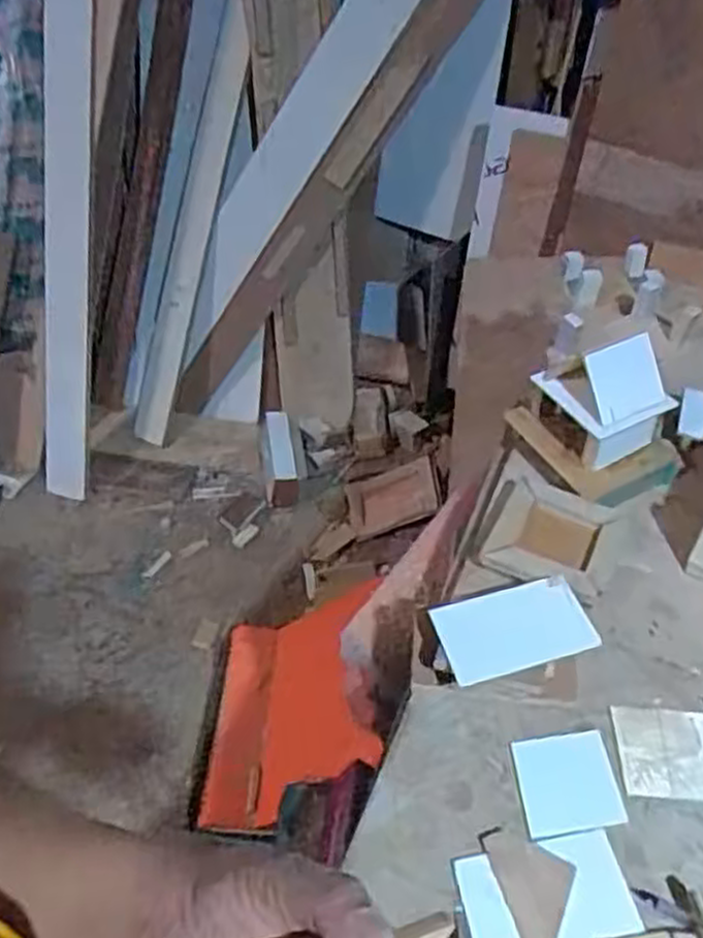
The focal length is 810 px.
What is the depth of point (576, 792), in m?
0.594
